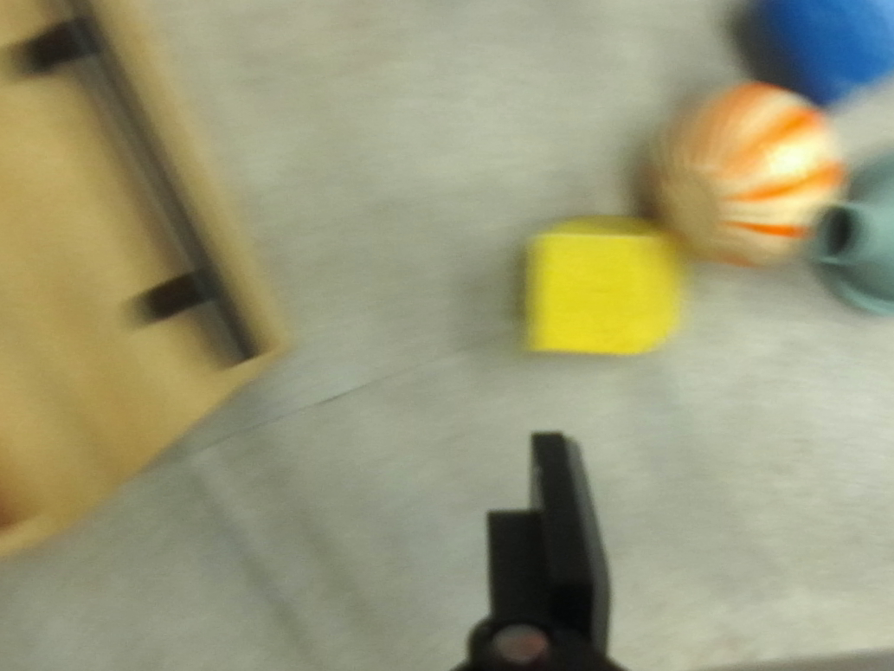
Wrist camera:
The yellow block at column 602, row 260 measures 5.0 centimeters across.
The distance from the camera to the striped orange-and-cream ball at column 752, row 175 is 26.3 centimeters.
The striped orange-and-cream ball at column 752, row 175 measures 5.2 centimeters across.
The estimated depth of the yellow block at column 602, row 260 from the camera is 30.4 centimeters.
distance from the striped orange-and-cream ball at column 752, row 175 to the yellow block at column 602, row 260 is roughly 5.8 centimeters
